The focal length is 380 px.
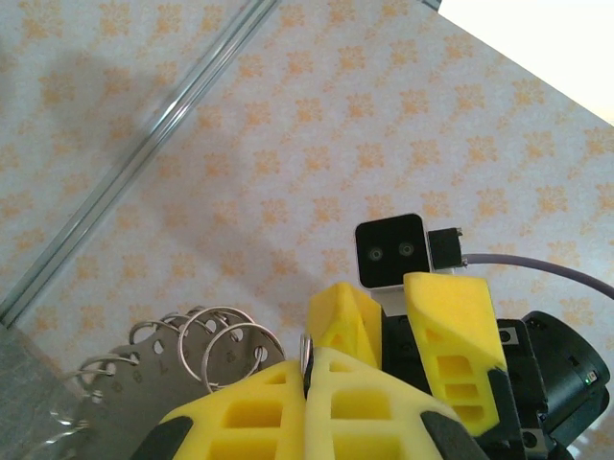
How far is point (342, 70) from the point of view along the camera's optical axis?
690 millimetres

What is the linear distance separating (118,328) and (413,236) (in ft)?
2.138

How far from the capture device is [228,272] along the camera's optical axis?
26.89 inches

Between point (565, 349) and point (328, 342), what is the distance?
0.178m

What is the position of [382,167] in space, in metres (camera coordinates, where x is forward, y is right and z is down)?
(0.668, 0.142, -0.113)

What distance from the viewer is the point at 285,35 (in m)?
0.707

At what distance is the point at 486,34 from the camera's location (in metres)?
0.680

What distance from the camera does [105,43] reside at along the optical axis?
1.683 ft

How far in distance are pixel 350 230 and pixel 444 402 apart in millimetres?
540

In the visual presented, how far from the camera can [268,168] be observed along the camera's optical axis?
0.691 m

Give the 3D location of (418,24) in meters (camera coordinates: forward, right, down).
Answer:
(0.680, 0.212, -0.376)

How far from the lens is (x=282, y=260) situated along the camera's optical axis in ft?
2.213

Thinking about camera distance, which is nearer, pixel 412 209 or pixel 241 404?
pixel 241 404

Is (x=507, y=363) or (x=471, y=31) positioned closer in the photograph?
(x=507, y=363)

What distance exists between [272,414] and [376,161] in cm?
63.4

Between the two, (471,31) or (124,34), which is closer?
(124,34)

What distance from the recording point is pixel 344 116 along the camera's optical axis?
2.241ft

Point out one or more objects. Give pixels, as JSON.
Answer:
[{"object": "metal keyring", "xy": [307, 354]}]
